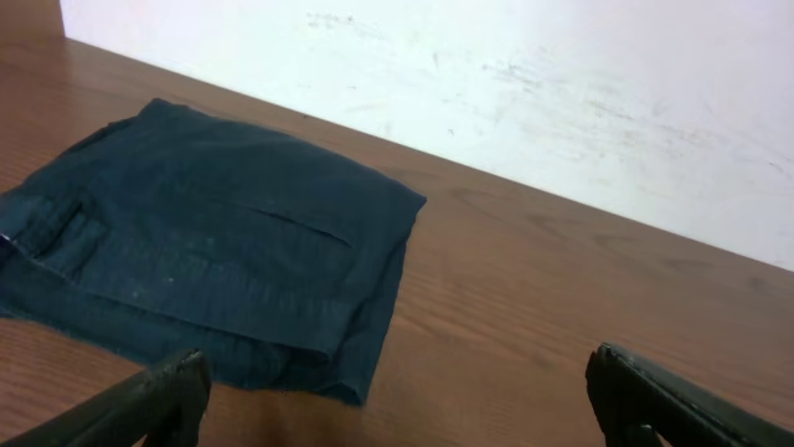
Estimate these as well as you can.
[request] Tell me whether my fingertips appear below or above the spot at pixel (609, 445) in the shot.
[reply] above
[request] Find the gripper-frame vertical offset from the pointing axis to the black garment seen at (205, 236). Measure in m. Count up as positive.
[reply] -0.055
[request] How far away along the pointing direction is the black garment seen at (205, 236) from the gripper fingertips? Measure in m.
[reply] 0.169
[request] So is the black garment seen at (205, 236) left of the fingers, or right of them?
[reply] left
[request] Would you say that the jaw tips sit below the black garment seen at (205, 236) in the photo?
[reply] yes
